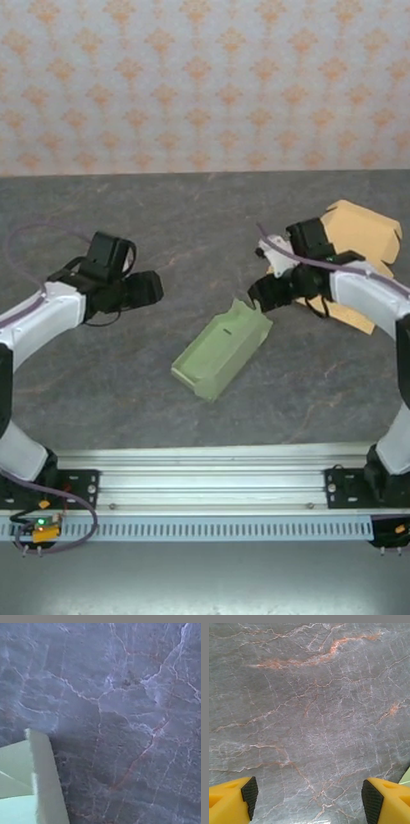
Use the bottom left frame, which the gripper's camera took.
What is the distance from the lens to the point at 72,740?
0.554 feet

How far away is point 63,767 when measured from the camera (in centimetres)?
16.9

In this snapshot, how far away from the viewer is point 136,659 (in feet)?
0.534

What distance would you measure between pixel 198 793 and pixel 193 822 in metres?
0.013

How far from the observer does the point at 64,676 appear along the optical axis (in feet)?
0.567

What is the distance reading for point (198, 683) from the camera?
0.153m

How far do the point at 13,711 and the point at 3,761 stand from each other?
26 millimetres

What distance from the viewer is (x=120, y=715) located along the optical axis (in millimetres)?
163

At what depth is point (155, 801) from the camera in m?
0.155

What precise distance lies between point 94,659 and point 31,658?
3.4 cm

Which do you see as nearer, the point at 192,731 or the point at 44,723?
the point at 192,731

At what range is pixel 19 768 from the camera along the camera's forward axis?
0.570 feet

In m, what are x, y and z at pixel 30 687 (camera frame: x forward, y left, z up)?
(0.178, 0.035, 0.018)

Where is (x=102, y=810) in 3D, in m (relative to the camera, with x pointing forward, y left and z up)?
(0.162, -0.001, -0.041)

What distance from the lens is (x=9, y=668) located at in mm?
182

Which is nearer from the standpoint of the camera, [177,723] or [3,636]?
[177,723]

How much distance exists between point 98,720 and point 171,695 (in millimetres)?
37

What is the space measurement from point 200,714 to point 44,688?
79mm

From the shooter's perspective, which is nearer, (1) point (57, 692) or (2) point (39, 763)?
(2) point (39, 763)

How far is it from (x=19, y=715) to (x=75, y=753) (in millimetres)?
35

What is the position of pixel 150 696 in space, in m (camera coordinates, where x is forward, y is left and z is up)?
(0.159, -0.024, 0.013)
